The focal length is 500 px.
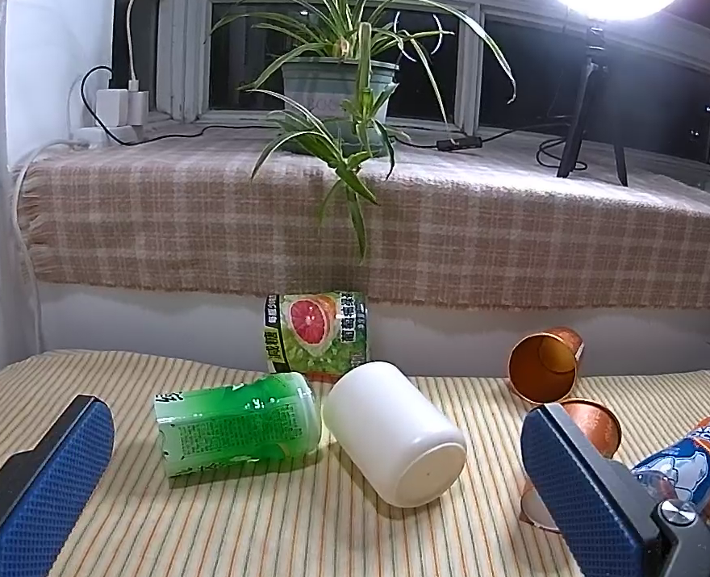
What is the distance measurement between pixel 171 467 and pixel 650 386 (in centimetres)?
50.1

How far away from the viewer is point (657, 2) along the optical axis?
46.4 centimetres

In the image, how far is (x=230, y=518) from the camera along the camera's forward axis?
0.998 feet

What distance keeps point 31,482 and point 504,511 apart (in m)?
0.334

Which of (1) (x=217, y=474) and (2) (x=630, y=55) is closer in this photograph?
(1) (x=217, y=474)

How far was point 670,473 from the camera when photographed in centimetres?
27.3

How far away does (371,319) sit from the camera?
524mm

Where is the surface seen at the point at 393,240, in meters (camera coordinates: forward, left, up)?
(0.490, -0.038, 0.048)

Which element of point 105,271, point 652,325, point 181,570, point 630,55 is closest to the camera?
point 181,570

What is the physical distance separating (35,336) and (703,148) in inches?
69.15

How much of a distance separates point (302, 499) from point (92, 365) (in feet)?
0.874

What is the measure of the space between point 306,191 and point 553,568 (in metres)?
0.384

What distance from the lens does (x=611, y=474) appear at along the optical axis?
0.264 feet

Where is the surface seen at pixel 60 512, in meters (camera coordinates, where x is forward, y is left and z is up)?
(0.077, 0.056, -0.044)

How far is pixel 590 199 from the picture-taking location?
483 mm

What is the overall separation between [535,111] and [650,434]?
1.012 metres

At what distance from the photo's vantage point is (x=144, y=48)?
0.956m

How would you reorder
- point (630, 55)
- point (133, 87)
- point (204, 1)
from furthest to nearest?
point (630, 55), point (204, 1), point (133, 87)

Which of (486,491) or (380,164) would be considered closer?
(486,491)

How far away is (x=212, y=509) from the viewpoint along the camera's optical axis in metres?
0.309

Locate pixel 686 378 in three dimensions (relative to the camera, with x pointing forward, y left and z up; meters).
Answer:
(0.505, -0.409, -0.115)

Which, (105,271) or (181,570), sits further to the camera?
(105,271)

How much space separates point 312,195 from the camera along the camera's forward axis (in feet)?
1.537
